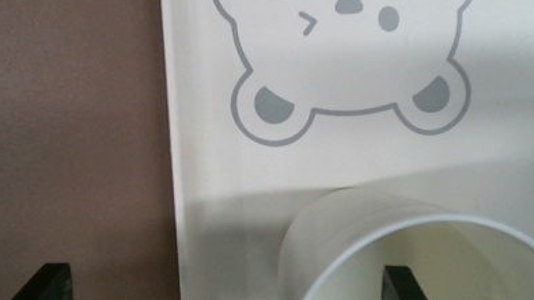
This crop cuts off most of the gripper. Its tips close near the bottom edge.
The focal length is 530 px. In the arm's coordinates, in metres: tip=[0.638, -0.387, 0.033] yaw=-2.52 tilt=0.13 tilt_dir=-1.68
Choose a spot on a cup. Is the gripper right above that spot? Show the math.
Cup: at (489, 280)
Spot straight below the gripper: (224, 260)
Gap right in the image ~ 0.093 m
Gap up in the image ~ -0.005 m
Image right, in the arm's axes = (cos(yaw), sin(yaw)) = (cos(-2.52), sin(-2.52)) = (-0.813, -0.582)
Image up, in the arm's axes = (-sin(yaw), cos(yaw)) = (0.582, -0.813)
Move = gap right * image right + gap up * image up = 0.093 * (-0.813, -0.582) + (-0.005) * (0.582, -0.813) = (-0.079, -0.050) m
New position = tip + move = (0.638, -0.387) + (-0.079, -0.050) = (0.559, -0.437) m
Distance to move = sqrt((-0.079)**2 + (-0.050)**2) = 0.093 m
Lined up (within 0.02 m)? 0.093 >= 0.02, so no
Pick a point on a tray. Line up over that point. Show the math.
Tray: at (453, 31)
Spot straight below the gripper: (224, 260)
Gap right in the image ~ 0.091 m
Gap up in the image ~ 0.085 m
Image right, in the arm's axes = (cos(yaw), sin(yaw)) = (cos(-2.52), sin(-2.52)) = (-0.813, -0.582)
Image up, in the arm's axes = (-sin(yaw), cos(yaw)) = (0.582, -0.813)
Move = gap right * image right + gap up * image up = 0.091 * (-0.813, -0.582) + 0.085 * (0.582, -0.813) = (-0.025, -0.122) m
New position = tip + move = (0.638, -0.387) + (-0.025, -0.122) = (0.613, -0.509) m
Distance to move = sqrt((-0.025)**2 + (-0.122)**2) = 0.125 m
Already lined up (within 0.02 m)? 0.125 >= 0.02, so no
